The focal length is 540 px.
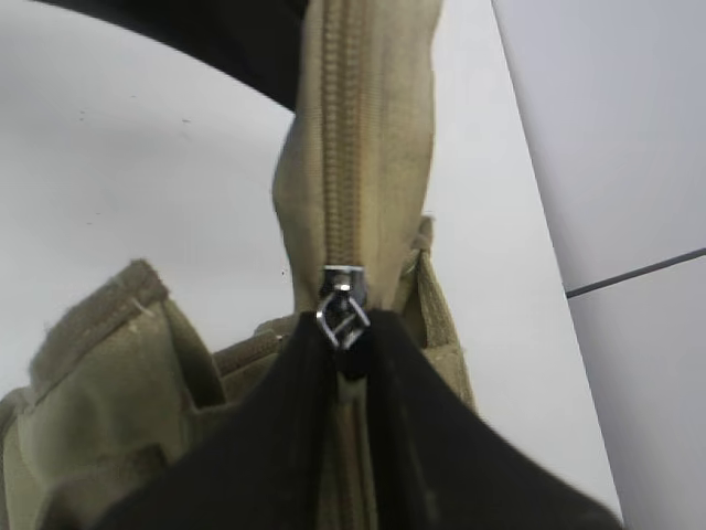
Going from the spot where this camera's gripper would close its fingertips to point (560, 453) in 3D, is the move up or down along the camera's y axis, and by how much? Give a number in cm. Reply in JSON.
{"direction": "down", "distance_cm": 12.4}

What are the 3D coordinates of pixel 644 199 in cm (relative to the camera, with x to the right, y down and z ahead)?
(22.9, -3.6, 43.2)

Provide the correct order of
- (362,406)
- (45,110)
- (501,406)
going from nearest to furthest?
1. (362,406)
2. (45,110)
3. (501,406)

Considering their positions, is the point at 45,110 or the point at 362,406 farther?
the point at 45,110

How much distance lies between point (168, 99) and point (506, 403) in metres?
0.308

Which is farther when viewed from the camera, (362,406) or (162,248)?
(162,248)

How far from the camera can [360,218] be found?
10.5cm

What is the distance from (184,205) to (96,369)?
218mm

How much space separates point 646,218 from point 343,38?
0.408m

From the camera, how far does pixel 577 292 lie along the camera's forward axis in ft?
1.583

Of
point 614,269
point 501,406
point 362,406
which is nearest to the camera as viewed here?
point 362,406

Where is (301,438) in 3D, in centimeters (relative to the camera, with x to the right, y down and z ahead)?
(-0.7, 2.6, 7.3)

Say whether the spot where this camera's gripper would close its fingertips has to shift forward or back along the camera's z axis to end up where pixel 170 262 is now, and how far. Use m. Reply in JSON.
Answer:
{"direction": "forward", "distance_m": 0.195}

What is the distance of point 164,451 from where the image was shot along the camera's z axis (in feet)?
0.400

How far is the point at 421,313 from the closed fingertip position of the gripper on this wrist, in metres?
0.045

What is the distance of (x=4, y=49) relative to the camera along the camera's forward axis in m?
0.317

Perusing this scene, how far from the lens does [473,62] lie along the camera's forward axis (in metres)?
0.488

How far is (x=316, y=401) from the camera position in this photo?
8.5 cm

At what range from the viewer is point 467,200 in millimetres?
431

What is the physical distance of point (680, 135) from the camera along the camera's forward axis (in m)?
0.408

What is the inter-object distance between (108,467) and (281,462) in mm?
79

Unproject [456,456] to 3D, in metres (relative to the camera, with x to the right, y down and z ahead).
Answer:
(0.013, 0.027, 0.068)

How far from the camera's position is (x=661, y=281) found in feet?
1.380

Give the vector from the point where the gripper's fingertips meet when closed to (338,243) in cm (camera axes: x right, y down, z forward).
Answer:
(-0.2, -2.6, -1.6)

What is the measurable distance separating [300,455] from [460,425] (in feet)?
0.075

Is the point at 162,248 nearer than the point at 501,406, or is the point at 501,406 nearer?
the point at 162,248

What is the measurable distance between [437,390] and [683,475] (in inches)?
16.77
